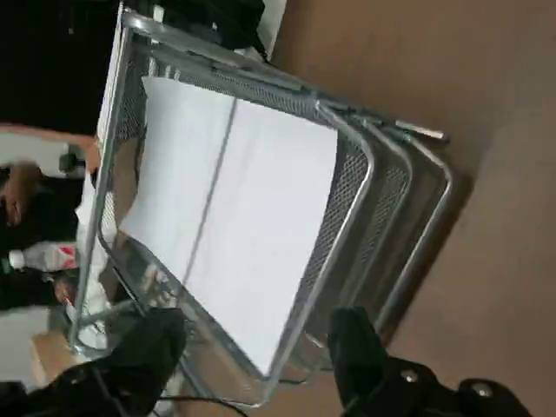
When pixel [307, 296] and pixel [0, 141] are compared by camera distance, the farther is pixel [0, 141].
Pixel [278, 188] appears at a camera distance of 274mm.
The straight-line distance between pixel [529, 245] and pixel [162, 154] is 391mm.
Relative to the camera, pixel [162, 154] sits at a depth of 405mm.
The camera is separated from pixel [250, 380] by 308mm.
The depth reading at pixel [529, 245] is 291mm.
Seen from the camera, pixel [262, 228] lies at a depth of 289mm.
